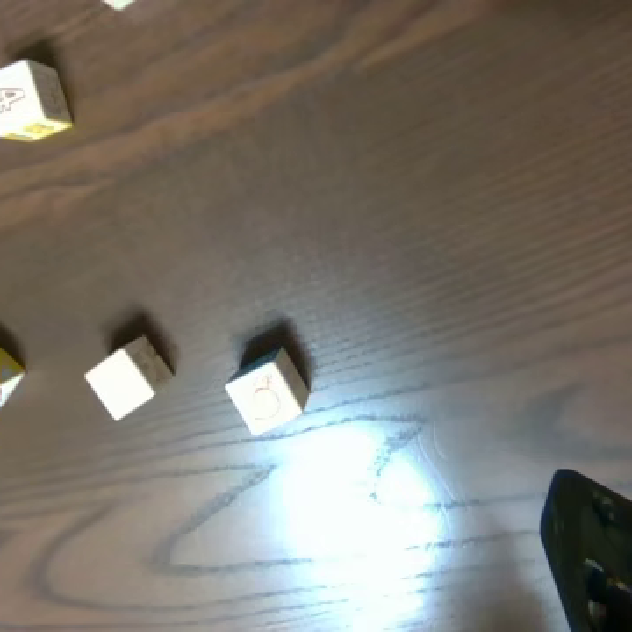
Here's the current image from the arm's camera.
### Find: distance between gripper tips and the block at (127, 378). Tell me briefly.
21.8 centimeters away.

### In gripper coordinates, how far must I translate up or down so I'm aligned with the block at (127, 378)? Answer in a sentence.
Shift 8.6 centimeters down.

